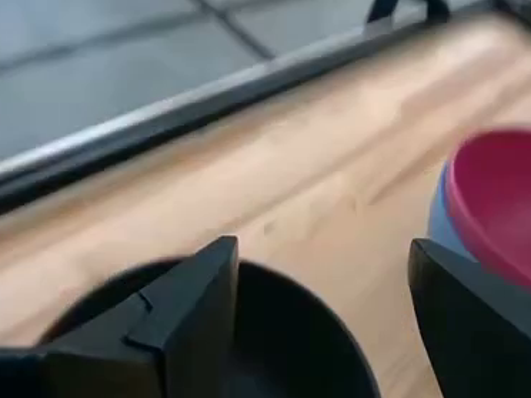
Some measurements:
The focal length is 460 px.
the way the blue bowl seen at 440,224 has to move sideways to be horizontally centred in the shot: left.
In image terms, the vertical direction the blue bowl seen at 440,224 must move to reach the black round bowl seen at 301,388 is down.
direction to move the black round bowl seen at 301,388 to reach the blue bowl seen at 440,224, left or right: right
